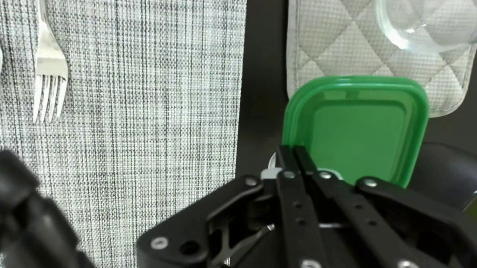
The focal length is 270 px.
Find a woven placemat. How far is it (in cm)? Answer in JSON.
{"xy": [156, 104], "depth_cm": 23.8}
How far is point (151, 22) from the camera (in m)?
0.22
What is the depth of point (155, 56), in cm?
22.8
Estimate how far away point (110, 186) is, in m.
0.25
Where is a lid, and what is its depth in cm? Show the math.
Position in the image: (358, 135)
Opposite edges: (283, 125), (424, 133)
Span in pixels = sqrt((424 - 283)**2 + (133 - 125)**2) = 141 px
True span ~ 8.4 cm
Distance = focal length * true span / span in pixels = 270 * 8.4 / 141 = 16.1 cm
